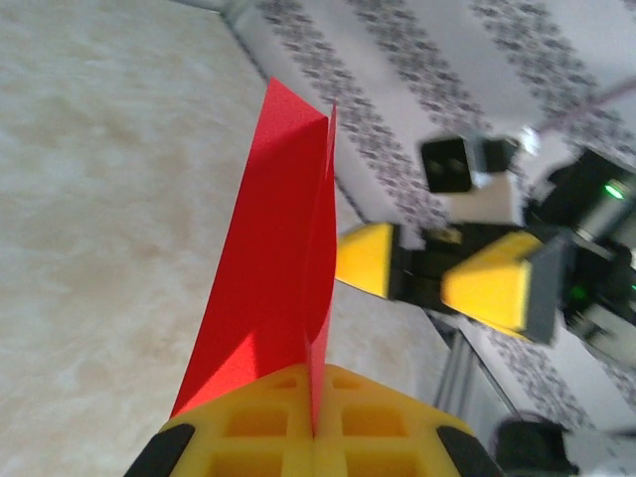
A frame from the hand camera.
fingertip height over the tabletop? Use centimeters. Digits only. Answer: 22.4
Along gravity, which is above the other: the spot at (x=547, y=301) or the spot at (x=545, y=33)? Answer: spot at (x=545, y=33)
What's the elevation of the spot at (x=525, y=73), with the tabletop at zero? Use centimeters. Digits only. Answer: 31.2
